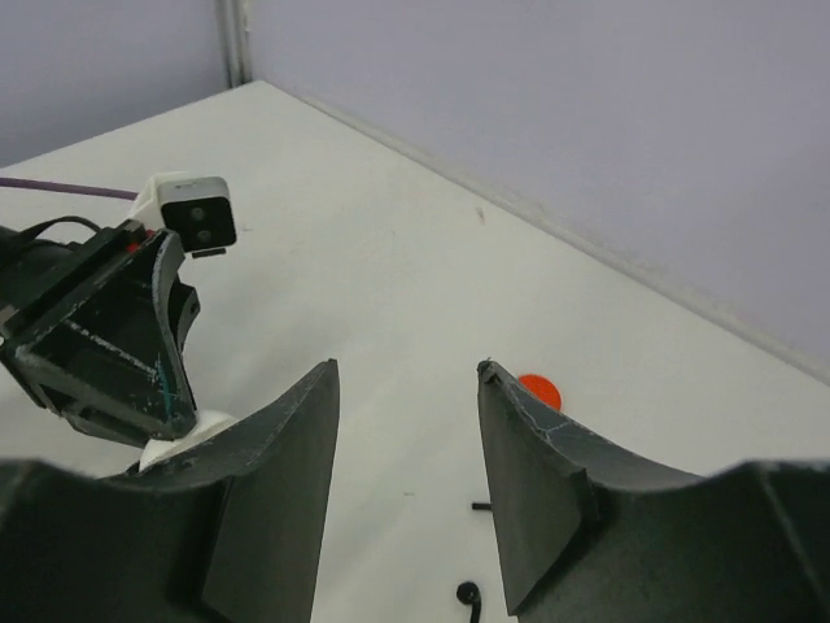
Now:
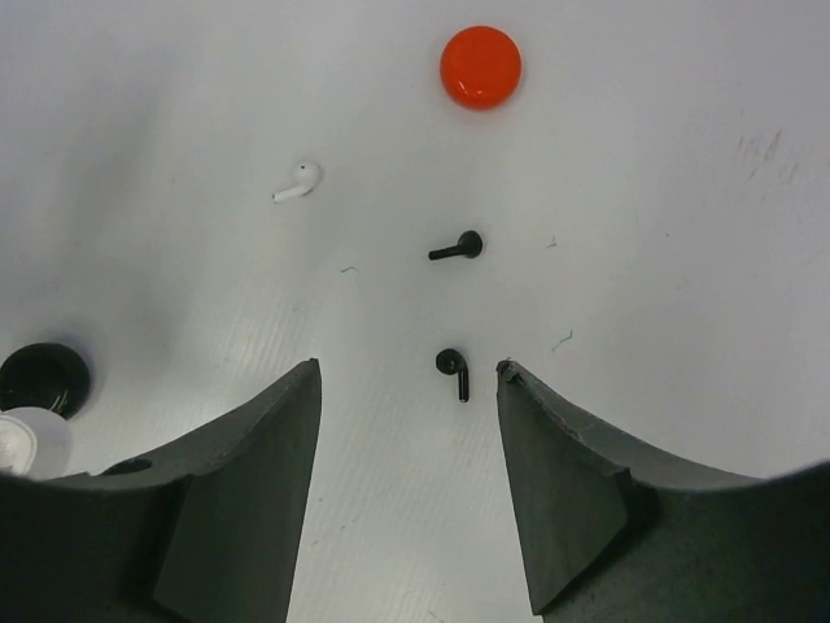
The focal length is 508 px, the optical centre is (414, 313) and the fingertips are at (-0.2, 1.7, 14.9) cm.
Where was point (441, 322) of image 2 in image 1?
[469, 559]
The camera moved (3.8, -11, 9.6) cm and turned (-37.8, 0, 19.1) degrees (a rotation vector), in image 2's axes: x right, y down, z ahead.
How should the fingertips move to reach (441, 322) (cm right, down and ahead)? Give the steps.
Same point in image 1: (469, 559)
Lens distortion: small
Corrected for the turn = (469, 559) rotated by (37.8, 0, -19.1) degrees = (483, 182)
Disparity in y = 182 − 322 = -140 px
Pixels from centre = 182 − 313 = -131 px
Depth = (focal length × move down − pixels from centre × move ahead) / disparity = (508 × (-11) − (-131) × 9.6) / (-140) = (-5588 − (-1257.6)) / (-140) = -4330.4 / (-140) = 30.9 cm
Right of the camera = (x − centre x) × depth / focal length = (441 − 414) × 30.9 / 508 = 1.6 cm
Down from the camera = (y − centre y) × depth / focal length = (322 − 313) × 30.9 / 508 = 0.5 cm
From the fingertips = (right, down, depth) − fingertips = (1.6, 0.5, 30.9) − (-0.2, 1.7, 14.9) = (1.8, -1.2, 16.0) cm
Between the fingers? no
